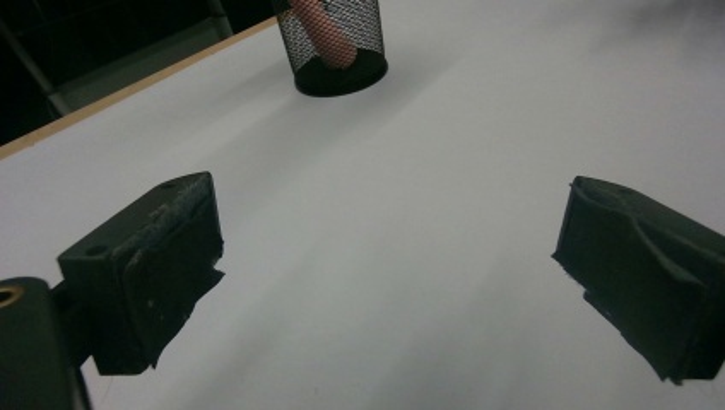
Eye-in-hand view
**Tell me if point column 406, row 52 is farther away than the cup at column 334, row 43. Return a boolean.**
True

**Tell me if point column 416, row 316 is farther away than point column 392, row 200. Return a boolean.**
False

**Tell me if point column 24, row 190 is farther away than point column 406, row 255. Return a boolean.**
True

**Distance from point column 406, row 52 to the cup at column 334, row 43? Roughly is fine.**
Around 9 centimeters

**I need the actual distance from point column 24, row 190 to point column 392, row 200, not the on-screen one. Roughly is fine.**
Around 28 centimeters

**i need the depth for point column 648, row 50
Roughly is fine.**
Around 28 centimeters

